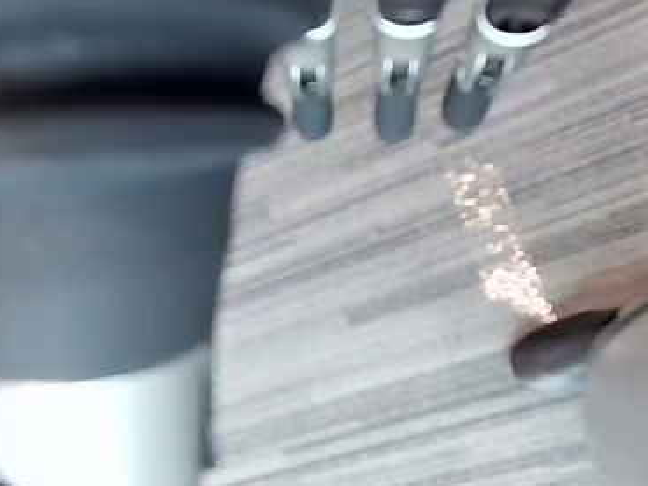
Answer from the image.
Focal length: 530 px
Q: In terms of depth, which comes first from the camera: point (253, 193) or point (575, 228)?
A: point (575, 228)
Q: Which would the camera see as farther away: point (227, 397) or point (633, 111)?
A: point (227, 397)
Q: What's the distance from my viewpoint to point (601, 9)? (Unit: cm)
A: 58.8
Q: Does the gap between the lens and point (132, 423) exceed 8 centimeters?
A: No
Q: Tell me the distance from the camera to point (557, 348). (Unit: cm)
A: 52.3
Q: Let me check the distance from point (132, 423) to point (227, 397). (Unit: cm)
A: 63.4
